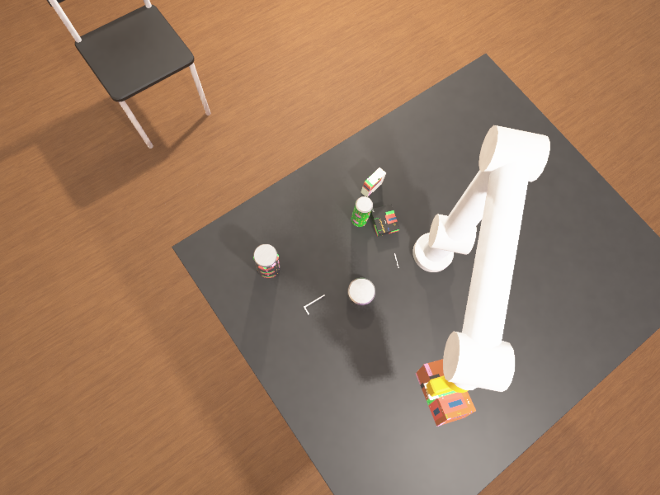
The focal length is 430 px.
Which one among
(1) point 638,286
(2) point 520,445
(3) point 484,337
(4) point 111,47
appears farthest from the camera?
(4) point 111,47

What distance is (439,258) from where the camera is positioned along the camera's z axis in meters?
1.342

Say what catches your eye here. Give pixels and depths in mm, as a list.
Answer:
- jar (266, 261): 1229 mm
- box (384, 220): 1415 mm
- can (360, 291): 1335 mm

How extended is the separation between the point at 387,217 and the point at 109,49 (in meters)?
1.663

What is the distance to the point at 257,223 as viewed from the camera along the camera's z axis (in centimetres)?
141.5

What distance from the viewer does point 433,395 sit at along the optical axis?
945mm

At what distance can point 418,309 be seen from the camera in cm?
136.6

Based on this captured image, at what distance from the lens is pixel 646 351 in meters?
2.303

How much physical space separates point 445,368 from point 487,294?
0.562 ft

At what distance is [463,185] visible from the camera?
150.2 cm

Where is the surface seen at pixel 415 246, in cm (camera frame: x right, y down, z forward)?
(27.4, -0.4, 139.3)

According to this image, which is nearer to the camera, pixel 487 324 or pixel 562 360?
pixel 487 324

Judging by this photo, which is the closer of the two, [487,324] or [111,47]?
[487,324]

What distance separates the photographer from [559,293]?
141.1 cm

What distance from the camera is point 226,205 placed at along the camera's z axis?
7.851ft

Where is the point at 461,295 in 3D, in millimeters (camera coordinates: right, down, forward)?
(420, 154, 1388)

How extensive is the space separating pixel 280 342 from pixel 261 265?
0.840ft

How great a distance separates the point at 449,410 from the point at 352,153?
2.936 feet
